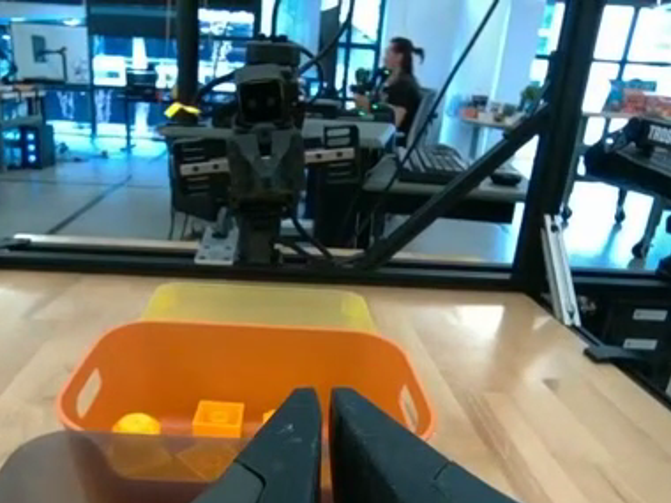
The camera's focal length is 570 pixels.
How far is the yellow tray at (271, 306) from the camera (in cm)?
49.6
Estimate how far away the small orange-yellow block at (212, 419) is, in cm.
39.2
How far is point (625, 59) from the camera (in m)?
4.285
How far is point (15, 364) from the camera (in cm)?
50.4
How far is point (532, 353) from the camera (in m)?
0.592
